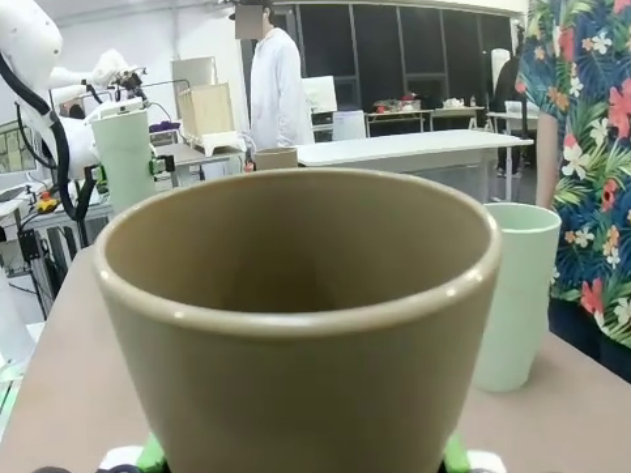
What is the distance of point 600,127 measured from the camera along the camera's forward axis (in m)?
0.58

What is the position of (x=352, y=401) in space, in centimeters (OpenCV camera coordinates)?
(0.5, 2.3, 6.1)

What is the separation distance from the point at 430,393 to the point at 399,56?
6.30 meters

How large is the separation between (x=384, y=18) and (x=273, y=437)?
20.577 ft

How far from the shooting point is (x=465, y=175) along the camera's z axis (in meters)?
2.15

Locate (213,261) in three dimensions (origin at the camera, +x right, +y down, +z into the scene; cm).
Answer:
(-2.6, 0.6, 11.7)

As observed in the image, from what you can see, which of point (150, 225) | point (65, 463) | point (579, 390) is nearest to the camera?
point (150, 225)

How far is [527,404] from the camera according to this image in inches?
14.90

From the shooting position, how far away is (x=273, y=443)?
64mm

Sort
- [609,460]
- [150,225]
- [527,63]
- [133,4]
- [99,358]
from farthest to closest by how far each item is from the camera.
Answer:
[133,4], [527,63], [99,358], [609,460], [150,225]

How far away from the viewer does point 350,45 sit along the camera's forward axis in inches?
219.54

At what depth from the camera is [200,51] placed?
5.07m

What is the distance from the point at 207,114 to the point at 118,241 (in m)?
2.45

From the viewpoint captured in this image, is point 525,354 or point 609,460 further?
point 525,354

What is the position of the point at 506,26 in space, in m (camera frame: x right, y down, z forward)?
(2.814, -3.059, 6.011)

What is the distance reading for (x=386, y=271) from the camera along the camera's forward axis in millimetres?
118

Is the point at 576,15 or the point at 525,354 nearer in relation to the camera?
the point at 525,354

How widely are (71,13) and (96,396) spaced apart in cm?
541.9

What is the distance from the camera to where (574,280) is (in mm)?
652

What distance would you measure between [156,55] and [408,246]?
557.0 cm

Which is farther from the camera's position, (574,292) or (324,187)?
(574,292)

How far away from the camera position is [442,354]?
0.214 ft
